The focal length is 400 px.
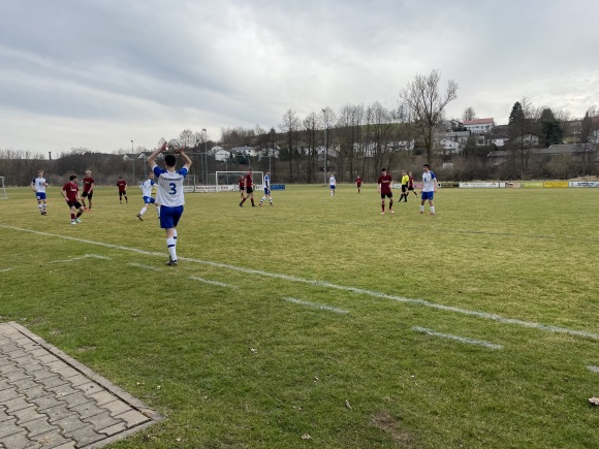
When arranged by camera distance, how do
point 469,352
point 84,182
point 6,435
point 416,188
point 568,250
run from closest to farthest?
point 6,435 < point 469,352 < point 568,250 < point 84,182 < point 416,188

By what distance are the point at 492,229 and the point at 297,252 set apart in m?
7.16

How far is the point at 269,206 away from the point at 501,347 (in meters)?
20.8

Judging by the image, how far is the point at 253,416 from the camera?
3057 mm

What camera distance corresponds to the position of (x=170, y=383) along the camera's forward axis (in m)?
3.56

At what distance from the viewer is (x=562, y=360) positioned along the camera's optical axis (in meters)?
3.87

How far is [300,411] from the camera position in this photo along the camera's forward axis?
10.2 feet

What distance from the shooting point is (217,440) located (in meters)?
2.78

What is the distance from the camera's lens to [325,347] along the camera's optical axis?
4.26 meters

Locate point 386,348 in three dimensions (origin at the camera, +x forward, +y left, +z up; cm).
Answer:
(421, -91, -130)

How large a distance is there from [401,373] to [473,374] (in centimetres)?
65

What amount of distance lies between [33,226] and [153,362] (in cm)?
1475

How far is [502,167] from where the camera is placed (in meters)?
74.3

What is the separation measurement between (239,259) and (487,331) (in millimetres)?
5551

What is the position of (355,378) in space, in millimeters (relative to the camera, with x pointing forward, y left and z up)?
(3608, -504, -1378)

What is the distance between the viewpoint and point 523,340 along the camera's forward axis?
4378 millimetres

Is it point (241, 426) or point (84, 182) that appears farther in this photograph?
point (84, 182)

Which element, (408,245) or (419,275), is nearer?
(419,275)

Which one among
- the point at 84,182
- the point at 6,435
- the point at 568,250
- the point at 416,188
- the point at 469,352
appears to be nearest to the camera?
the point at 6,435

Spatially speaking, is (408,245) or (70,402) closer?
(70,402)

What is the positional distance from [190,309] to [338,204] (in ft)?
66.2

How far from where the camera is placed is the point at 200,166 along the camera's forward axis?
50.2 meters

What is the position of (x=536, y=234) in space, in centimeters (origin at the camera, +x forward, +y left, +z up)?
(1187, -697, -31)
